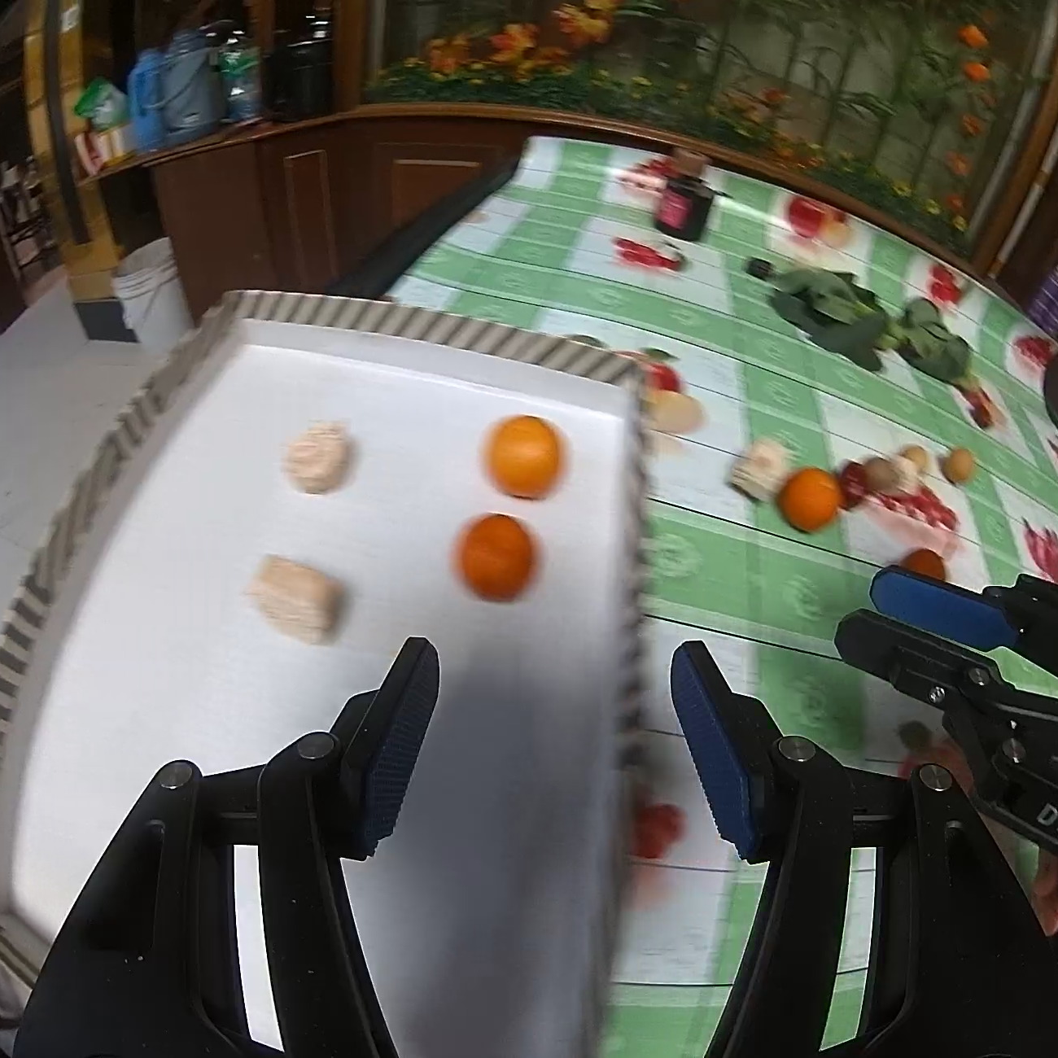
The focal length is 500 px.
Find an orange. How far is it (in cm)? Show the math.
Location: (525, 449)
Edge pixels: (524, 416), (524, 497)
Span in pixels = 497 − 416 = 81 px
True span ≈ 3.3 cm
Distance = focal length × true span / span in pixels = 500 × 3.3 / 81 = 20.4 cm
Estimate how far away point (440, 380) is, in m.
0.243
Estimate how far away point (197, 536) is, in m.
0.170
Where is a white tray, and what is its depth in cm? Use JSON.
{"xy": [136, 655], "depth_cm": 13.7}
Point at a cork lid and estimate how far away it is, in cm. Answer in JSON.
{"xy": [692, 163], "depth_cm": 36.3}
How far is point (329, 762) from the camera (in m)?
0.069
